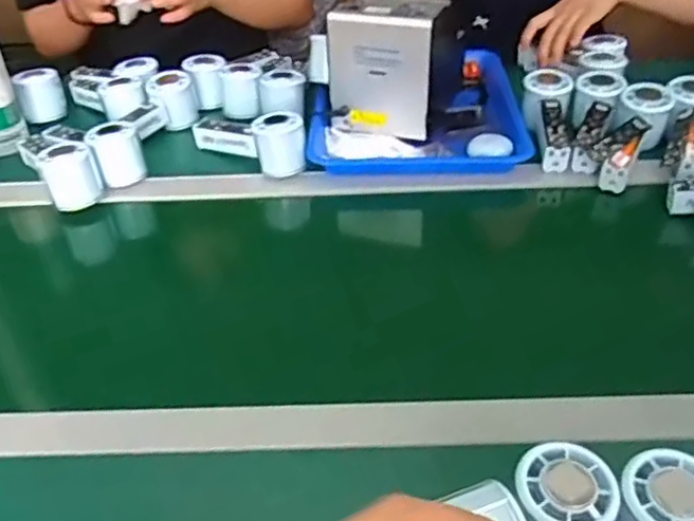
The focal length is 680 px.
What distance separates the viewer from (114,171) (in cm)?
75.4

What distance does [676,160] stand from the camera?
0.734m

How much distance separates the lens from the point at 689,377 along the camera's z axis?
744mm

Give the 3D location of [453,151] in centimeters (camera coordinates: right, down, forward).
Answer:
(12.3, -12.6, 79.6)

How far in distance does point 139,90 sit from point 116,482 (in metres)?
0.516

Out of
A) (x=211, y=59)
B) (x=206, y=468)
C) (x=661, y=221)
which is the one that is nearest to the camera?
(x=206, y=468)

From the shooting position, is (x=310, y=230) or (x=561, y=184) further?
(x=310, y=230)

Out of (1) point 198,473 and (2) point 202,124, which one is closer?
(1) point 198,473

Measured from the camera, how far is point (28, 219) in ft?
3.000

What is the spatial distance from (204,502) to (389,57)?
50.9cm

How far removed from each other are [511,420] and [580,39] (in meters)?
0.583

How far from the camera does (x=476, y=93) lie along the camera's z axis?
0.917 meters

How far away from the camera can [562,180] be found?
2.481ft

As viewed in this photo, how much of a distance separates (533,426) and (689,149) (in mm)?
399

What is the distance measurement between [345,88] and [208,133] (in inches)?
6.70

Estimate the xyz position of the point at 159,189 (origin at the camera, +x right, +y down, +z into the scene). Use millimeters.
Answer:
(-214, -80, 769)

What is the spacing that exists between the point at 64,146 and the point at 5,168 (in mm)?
147

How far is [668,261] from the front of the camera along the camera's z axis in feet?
2.377

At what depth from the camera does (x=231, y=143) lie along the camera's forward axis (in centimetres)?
80.2

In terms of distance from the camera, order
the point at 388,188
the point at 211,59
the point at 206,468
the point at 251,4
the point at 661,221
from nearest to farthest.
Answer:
the point at 206,468
the point at 661,221
the point at 388,188
the point at 211,59
the point at 251,4

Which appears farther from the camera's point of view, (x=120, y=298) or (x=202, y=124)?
(x=120, y=298)

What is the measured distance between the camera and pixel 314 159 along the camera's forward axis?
77.5 centimetres

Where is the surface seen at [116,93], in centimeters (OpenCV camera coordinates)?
(-28.8, -20.8, 84.8)
